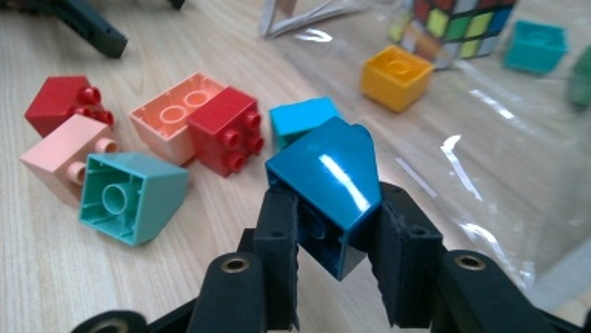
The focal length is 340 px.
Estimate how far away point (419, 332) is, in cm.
13.1
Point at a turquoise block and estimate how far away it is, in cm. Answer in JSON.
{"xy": [134, 185], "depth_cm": 14.7}
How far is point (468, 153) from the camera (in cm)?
18.8
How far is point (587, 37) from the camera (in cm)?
26.6
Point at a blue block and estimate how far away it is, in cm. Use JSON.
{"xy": [325, 167], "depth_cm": 9.5}
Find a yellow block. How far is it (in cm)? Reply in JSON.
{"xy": [396, 76], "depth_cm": 20.1}
